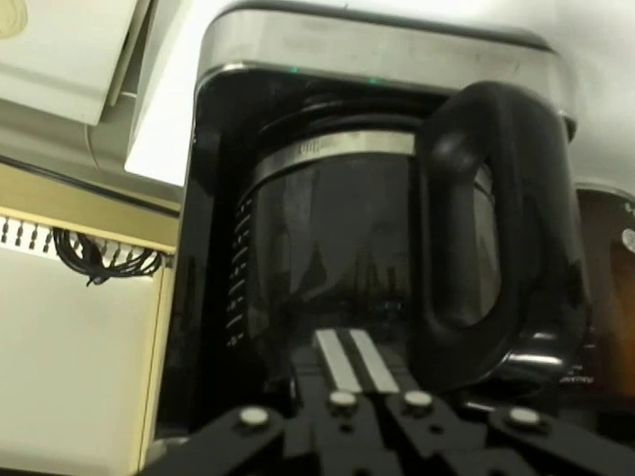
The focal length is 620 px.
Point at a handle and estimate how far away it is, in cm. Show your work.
Pixel: (495, 128)
Edges: (496, 393), (503, 84)
Size in the image = sqrt((503 - 496)^2 + (393 - 84)^2) = 309 px
Physical size: about 13.2 cm
Depth = focal length * physical size / size in the image = 620 * 13.2 / 309 = 26.5 cm
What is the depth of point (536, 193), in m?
0.244
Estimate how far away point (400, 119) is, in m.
0.309
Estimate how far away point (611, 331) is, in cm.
42.1
